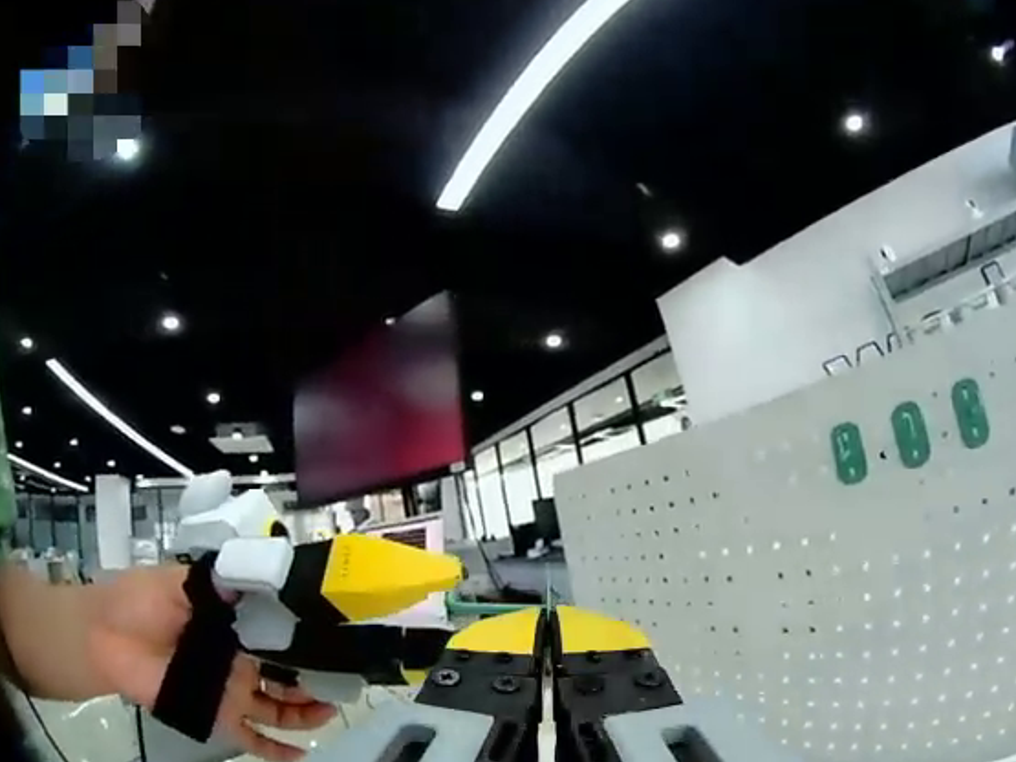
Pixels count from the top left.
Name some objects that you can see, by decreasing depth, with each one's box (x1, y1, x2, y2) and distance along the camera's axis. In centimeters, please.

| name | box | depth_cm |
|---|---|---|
| computer monitor | [533, 498, 560, 544] | 293.3 |
| computer monitor | [511, 524, 538, 557] | 292.6 |
| large red screen | [295, 293, 467, 506] | 73.7 |

